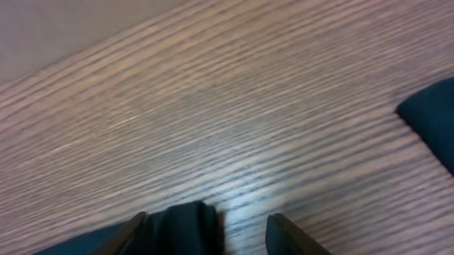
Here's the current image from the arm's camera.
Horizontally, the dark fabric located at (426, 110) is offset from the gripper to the right.
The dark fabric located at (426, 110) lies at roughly 12.7 centimeters from the camera.
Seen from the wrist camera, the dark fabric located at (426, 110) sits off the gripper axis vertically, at 3.0 centimeters up.
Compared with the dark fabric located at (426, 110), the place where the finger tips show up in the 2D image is lower.
